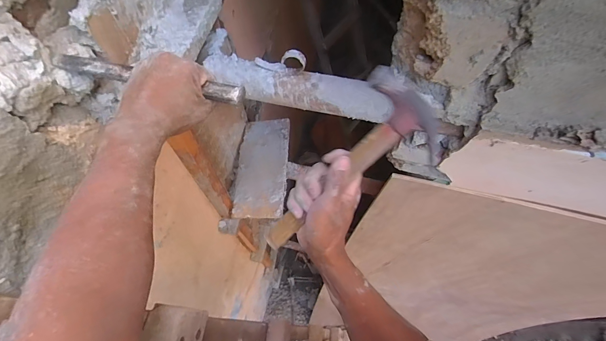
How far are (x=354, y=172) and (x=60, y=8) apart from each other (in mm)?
463

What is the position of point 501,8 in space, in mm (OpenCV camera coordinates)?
(237, -194, 364)

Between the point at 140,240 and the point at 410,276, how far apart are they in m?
1.466

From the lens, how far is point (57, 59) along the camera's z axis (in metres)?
0.406

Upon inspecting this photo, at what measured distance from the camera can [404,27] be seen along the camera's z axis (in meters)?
0.483

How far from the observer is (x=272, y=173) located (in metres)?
1.066

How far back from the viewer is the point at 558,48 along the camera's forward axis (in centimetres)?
37.3

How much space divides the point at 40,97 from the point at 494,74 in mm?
618

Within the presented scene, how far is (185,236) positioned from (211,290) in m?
0.390

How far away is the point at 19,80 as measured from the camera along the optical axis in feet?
1.181

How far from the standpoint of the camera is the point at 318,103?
23.44 inches

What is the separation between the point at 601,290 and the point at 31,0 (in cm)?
184.0

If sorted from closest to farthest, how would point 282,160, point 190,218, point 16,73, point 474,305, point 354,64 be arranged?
point 16,73 → point 190,218 → point 282,160 → point 474,305 → point 354,64

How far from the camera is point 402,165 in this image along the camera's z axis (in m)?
0.715

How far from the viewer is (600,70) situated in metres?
0.394

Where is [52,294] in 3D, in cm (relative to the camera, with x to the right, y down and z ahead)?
(-15.6, 7.8, 19.0)

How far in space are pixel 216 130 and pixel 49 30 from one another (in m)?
0.523

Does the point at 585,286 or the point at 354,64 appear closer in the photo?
the point at 585,286

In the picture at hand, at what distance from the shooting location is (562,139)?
1.605ft

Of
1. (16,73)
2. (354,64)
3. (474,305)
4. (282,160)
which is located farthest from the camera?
(354,64)

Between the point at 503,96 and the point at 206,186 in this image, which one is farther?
the point at 206,186

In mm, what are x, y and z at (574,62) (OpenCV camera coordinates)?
(349, -138, 391)

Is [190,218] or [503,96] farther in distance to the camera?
[190,218]
